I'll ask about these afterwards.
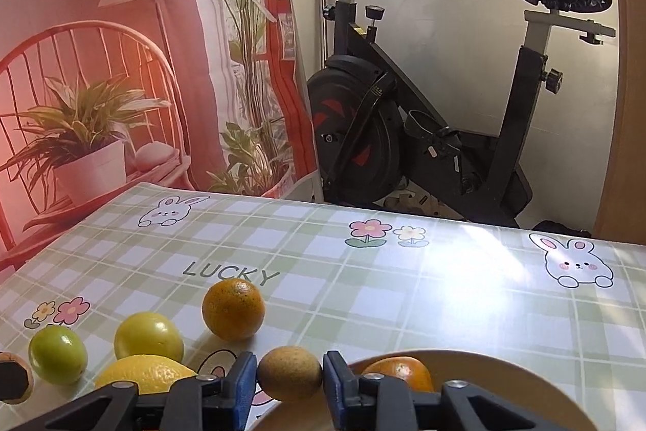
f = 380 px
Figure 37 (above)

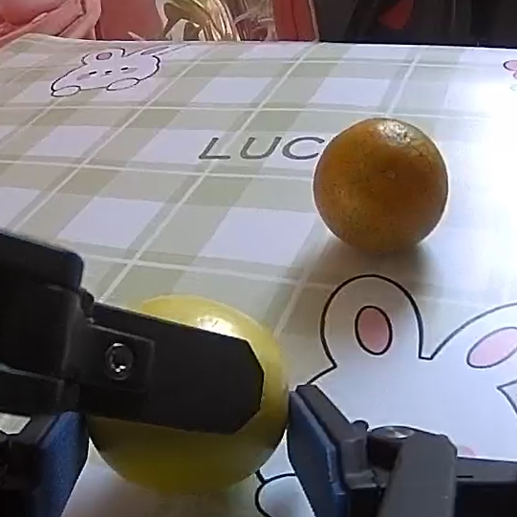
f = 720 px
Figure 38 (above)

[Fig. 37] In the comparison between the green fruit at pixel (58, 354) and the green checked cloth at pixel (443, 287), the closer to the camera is the green fruit.
